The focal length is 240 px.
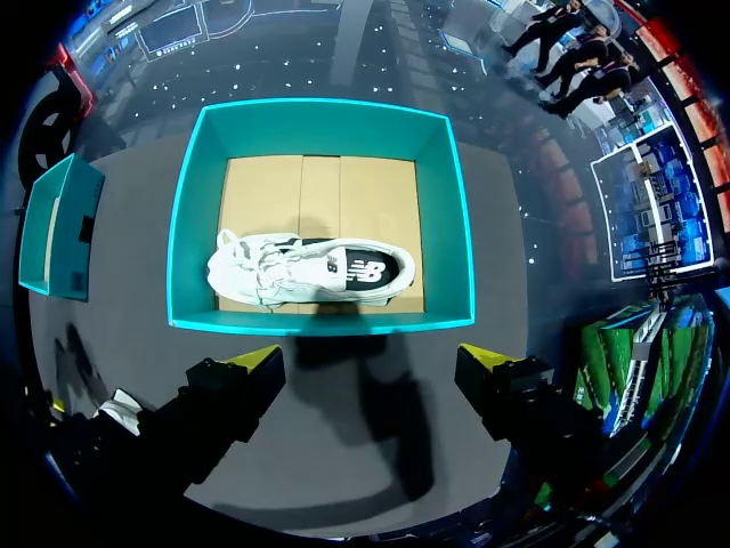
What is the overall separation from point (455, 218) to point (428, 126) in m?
0.157

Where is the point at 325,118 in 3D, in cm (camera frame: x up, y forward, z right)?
(21.1, 30.4, -6.5)

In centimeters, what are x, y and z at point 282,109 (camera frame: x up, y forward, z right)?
(21.5, 27.2, -12.2)

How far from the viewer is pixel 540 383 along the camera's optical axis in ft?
0.208

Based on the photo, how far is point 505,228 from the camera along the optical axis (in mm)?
480

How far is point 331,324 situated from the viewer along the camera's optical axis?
264 millimetres

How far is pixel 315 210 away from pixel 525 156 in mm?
597

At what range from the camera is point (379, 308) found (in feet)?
1.271

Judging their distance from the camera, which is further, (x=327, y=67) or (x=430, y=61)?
(x=430, y=61)

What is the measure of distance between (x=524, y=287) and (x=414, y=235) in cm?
29.9

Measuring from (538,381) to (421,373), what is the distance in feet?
1.202

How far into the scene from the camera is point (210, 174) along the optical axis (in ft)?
0.966

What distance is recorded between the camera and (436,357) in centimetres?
40.4

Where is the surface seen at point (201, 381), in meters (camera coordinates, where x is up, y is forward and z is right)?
(-0.041, 0.061, -0.058)

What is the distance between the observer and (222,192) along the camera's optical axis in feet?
1.157

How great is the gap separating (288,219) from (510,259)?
0.459m

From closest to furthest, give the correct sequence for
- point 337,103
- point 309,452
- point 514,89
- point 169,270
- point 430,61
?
point 169,270
point 337,103
point 309,452
point 430,61
point 514,89

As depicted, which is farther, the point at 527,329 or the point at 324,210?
the point at 527,329

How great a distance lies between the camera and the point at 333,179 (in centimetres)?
39.8

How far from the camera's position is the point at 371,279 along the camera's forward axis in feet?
1.134

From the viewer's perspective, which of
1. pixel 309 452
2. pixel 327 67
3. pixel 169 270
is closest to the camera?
pixel 169 270

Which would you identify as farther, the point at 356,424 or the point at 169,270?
the point at 356,424

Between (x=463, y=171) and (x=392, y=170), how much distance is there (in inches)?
6.73
